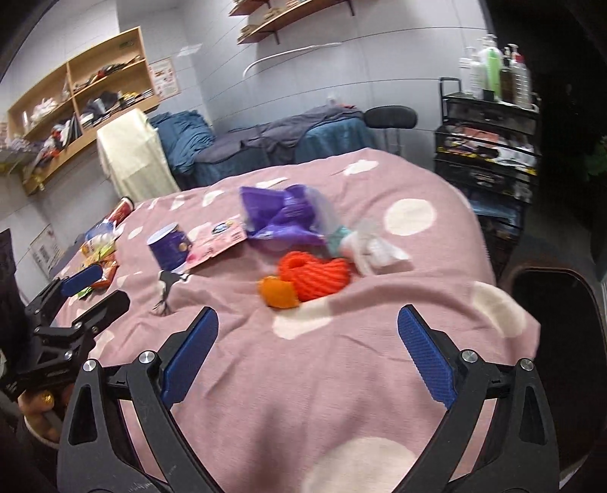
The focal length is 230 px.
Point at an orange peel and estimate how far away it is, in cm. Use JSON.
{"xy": [279, 292], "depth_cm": 23.6}
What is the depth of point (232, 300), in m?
0.246
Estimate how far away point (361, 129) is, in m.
1.125
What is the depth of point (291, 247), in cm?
33.4
